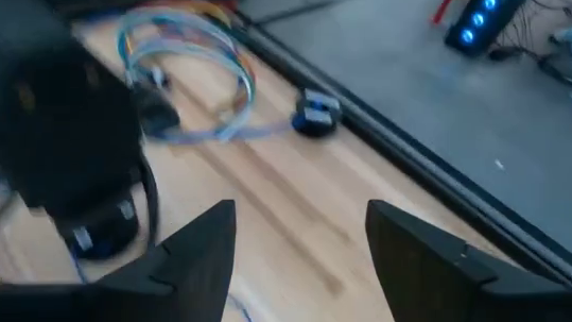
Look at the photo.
depth at the spot at x=413, y=181	17.8 inches.
the spot at x=413, y=181 → the spot at x=478, y=87 length	80.1 inches.
depth at the spot at x=351, y=3	98.5 inches.
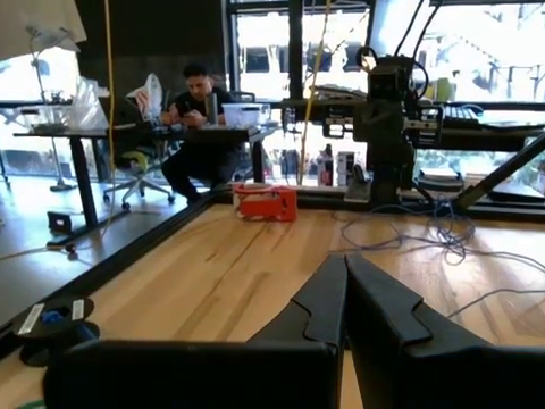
depth at the spot at x=531, y=27	113.4 inches.
the spot at x=290, y=239 → the spot at x=338, y=310 length	22.6 inches.
depth at the spot at x=338, y=310	2.6 inches.
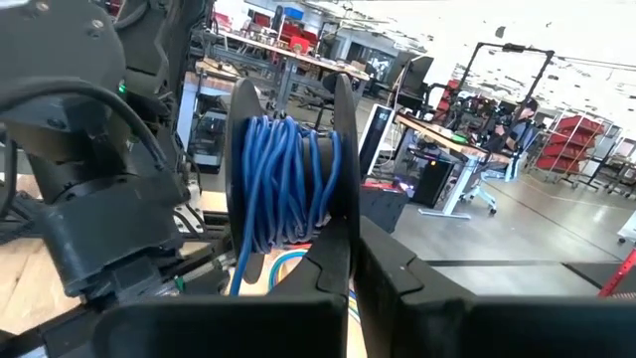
depth at the spot at x=228, y=261	8.8 inches.
the spot at x=98, y=225 → the spot at x=319, y=16 length	204.2 inches.
depth at the spot at x=246, y=238	4.3 inches.
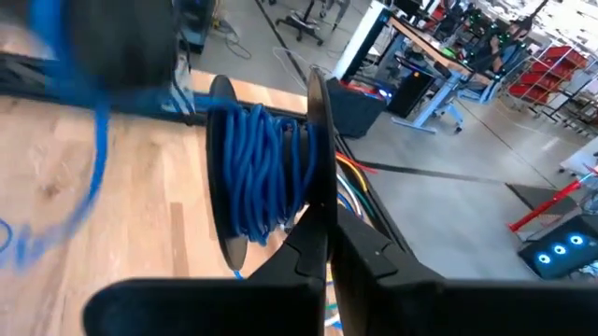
depth at the spot at x=489, y=175	119.4 inches.
the spot at x=489, y=175 → the spot at x=38, y=56 length	137.9 inches.
depth at the spot at x=12, y=214	11.1 inches.
